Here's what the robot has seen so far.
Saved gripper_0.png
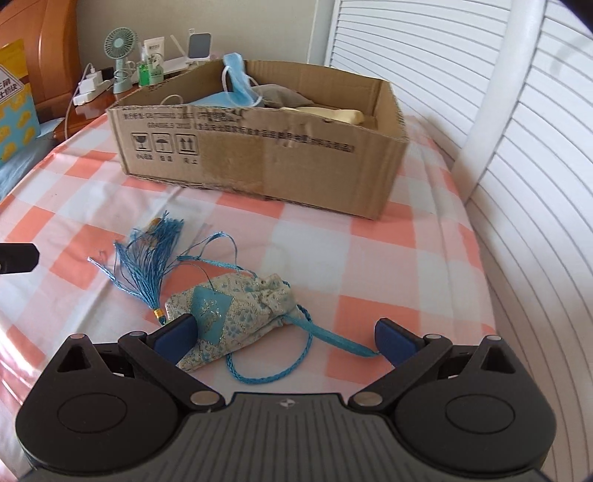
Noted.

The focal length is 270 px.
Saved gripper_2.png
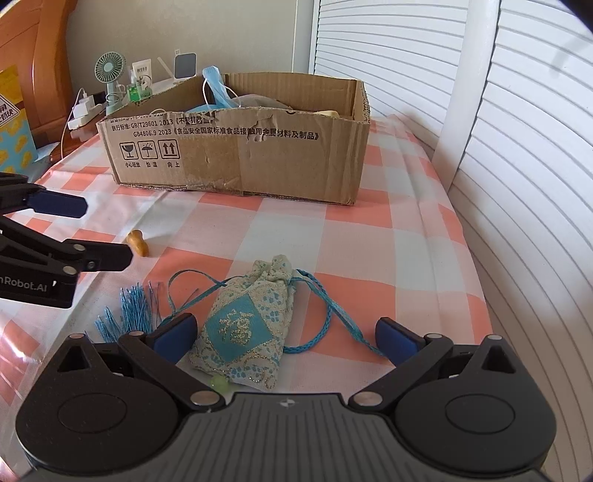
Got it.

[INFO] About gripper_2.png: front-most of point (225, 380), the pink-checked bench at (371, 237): point (225, 380)
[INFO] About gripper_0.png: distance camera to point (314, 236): 20.7 cm
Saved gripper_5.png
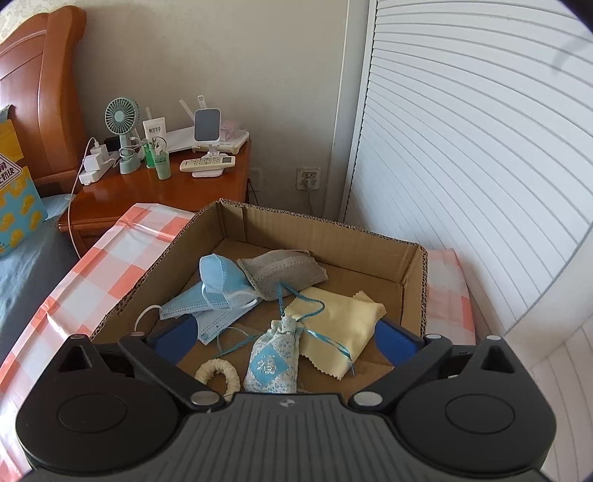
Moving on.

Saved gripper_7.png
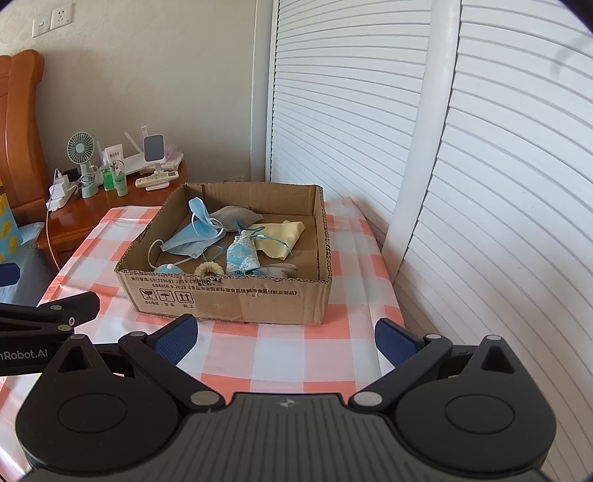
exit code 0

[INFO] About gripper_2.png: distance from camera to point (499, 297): 25.4 cm
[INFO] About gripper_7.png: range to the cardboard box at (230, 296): 29.8 cm
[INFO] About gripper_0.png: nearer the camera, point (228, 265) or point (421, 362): point (421, 362)
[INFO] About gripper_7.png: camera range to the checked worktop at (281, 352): 30.3 cm
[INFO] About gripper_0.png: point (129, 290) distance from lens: 16.1 cm
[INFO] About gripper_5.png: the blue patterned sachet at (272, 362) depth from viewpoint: 21.8 cm
